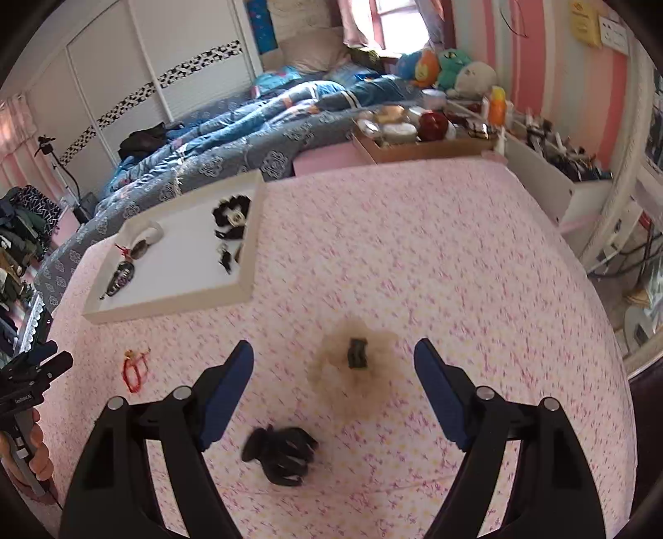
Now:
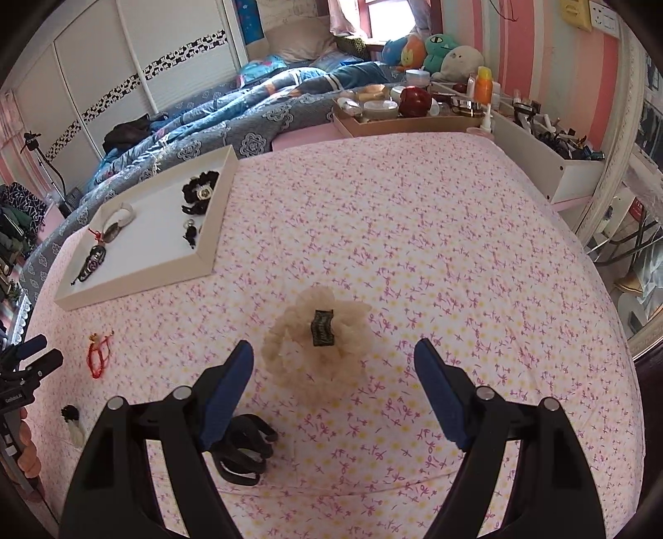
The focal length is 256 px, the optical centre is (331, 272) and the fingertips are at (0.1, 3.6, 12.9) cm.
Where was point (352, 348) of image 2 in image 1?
[382, 370]
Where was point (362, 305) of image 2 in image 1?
[389, 333]
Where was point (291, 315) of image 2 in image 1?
[330, 342]
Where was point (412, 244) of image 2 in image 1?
[432, 277]
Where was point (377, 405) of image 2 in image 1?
[401, 417]
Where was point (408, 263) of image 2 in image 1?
[428, 295]
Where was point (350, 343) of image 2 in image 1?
[379, 366]
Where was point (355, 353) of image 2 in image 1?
[384, 374]
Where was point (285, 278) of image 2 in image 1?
[320, 307]
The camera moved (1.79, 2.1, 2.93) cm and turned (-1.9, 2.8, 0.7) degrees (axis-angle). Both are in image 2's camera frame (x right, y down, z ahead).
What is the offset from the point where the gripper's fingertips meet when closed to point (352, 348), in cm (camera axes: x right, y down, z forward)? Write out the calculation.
Match in image 1: (382, 370)
Lens distortion: too large to triangulate
Depth ≈ 15.1 cm
Right of the camera = (x - centre x) · depth / focal length = (352 - 331) · 15.1 / 256 = 1.2 cm
Down from the camera = (y - centre y) · depth / focal length = (348 - 272) · 15.1 / 256 = 4.5 cm
Offset = (right, down, depth) - fingertips = (1.2, 4.5, 15.1) - (0.1, 3.6, 12.9) = (1.1, 0.9, 2.2) cm
Between the fingers? no
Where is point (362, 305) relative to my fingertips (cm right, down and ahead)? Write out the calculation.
Match in image 1: (389, 333)
Lens distortion: too large to triangulate
Depth ≈ 18.2 cm
Right of the camera = (x - centre x) · depth / focal length = (362 - 331) · 18.2 / 256 = 2.2 cm
Down from the camera = (y - centre y) · depth / focal length = (305 - 272) · 18.2 / 256 = 2.3 cm
Offset = (right, down, depth) - fingertips = (2.2, 2.3, 18.2) - (0.1, 3.6, 12.9) = (2.1, -1.3, 5.3) cm
Between the fingers? no
